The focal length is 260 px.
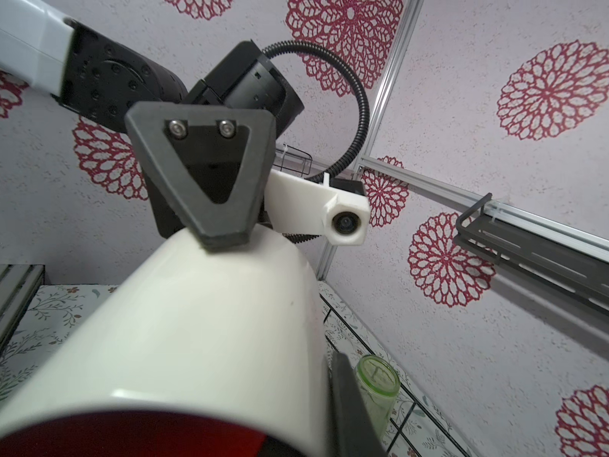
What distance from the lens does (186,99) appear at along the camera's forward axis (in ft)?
0.700

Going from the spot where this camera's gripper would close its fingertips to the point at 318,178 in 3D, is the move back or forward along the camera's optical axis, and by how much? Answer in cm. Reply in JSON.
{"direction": "forward", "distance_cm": 11.4}

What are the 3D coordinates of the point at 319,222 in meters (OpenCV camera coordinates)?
(0.012, -0.004, 0.194)

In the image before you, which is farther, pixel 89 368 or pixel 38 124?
pixel 38 124

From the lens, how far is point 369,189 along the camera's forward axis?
2.714 feet

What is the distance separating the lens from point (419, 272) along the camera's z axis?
65.3cm

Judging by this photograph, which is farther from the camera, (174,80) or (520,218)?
(520,218)

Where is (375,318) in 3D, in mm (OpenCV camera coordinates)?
(215, 252, 759)

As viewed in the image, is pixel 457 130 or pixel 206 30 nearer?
pixel 206 30

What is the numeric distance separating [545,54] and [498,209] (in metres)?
0.298

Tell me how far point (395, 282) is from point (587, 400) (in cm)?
39.8

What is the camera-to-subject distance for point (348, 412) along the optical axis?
66mm

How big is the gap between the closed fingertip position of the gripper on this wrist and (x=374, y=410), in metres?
0.305

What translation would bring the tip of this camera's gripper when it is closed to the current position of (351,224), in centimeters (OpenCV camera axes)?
(3.0, -5.1, 9.5)

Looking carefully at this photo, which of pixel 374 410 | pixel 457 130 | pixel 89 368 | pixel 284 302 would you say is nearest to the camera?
pixel 89 368

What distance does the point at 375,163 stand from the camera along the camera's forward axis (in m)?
0.786

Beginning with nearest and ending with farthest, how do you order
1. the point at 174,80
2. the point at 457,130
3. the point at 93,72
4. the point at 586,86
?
the point at 93,72
the point at 174,80
the point at 586,86
the point at 457,130

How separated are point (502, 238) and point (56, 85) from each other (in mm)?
615

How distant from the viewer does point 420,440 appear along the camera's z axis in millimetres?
466

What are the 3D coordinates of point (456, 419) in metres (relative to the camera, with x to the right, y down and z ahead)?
(0.332, 0.390, 0.541)

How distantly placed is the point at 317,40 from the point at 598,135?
621 millimetres

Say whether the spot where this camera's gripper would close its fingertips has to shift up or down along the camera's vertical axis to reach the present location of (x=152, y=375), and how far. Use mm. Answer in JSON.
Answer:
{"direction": "up", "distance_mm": 23}

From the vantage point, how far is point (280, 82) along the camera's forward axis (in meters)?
0.207

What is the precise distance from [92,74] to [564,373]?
2.366 feet

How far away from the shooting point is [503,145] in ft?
1.675

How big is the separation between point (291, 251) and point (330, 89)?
742 mm

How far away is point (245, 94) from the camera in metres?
0.208
